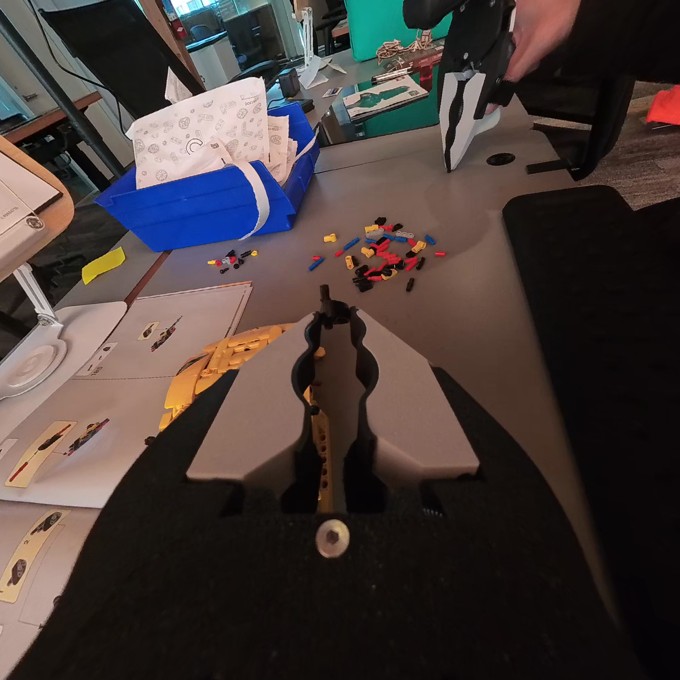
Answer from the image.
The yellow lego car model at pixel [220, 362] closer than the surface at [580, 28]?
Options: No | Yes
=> Yes
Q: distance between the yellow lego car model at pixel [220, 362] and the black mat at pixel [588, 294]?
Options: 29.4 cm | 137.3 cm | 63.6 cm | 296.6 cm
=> 29.4 cm
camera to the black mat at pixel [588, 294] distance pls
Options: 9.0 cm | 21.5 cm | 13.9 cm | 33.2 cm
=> 21.5 cm
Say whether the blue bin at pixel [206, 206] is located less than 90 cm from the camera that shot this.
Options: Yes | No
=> Yes
